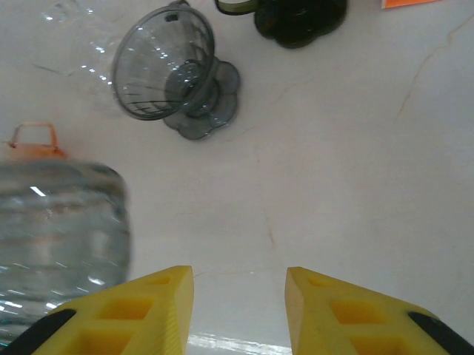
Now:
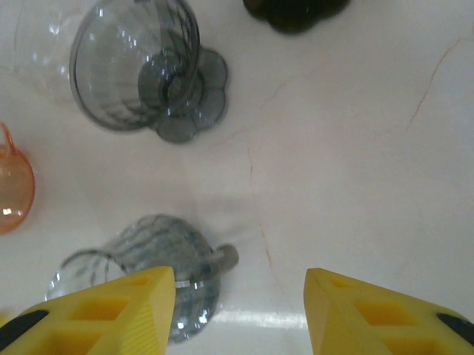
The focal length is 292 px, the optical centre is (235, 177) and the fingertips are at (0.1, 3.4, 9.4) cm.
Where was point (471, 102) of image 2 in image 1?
[450, 99]
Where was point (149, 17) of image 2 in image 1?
[177, 34]
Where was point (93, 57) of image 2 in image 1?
[130, 65]
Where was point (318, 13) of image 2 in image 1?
[317, 31]
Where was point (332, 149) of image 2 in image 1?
[329, 144]
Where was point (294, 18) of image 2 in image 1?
[297, 35]
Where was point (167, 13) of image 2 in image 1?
[190, 30]
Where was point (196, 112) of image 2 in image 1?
[212, 114]
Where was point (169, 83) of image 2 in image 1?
[190, 89]
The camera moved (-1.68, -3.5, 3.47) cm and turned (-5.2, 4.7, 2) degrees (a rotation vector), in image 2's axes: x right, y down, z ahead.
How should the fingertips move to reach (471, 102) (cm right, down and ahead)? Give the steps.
Match in image 1: (450, 99)
Lens distortion: small
With the camera's turn undone = (450, 99) rotated by (5.2, -4.7, -2) degrees = (417, 68)
Parallax in x = 417 - 471 = -54 px
Pixels from centre = 417 - 235 = 182 px
Depth = (focal length · move right - pixels from centre · move ahead) / parallax = (292 · (-1.68) - 182 · 3.47) / (-54) = (-490.56 - 631.54) / (-54) = -1122.1 / (-54) = 20.8 cm
Right of the camera ≈ 17.0 cm
Down from the camera ≈ -5.4 cm
Offset = (right, down, depth) - fingertips = (17.0, -5.4, 20.8) - (0.1, 3.4, 9.4) = (16.9, -8.8, 11.4) cm
Between the fingers? no
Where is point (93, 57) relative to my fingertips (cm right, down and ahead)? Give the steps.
Match in image 1: (130, 65)
Lens distortion: small
With the camera's turn undone = (130, 65) rotated by (5.2, -4.7, -2) degrees = (92, 33)
Parallax in y = 33 - 57 = -24 px
Pixels from centre = 33 - 177 = -144 px
Depth = (focal length · move down - pixels from centre · move ahead) / parallax = (292 · (-3.5) - (-144) · 3.47) / (-24) = (-1022 - (-499.68)) / (-24) = -522.32 / (-24) = 21.8 cm
Right of the camera ≈ -10.7 cm
Down from the camera ≈ -9.1 cm
Offset = (right, down, depth) - fingertips = (-10.7, -9.1, 21.8) - (0.1, 3.4, 9.4) = (-10.8, -12.5, 12.4) cm
Between the fingers? no
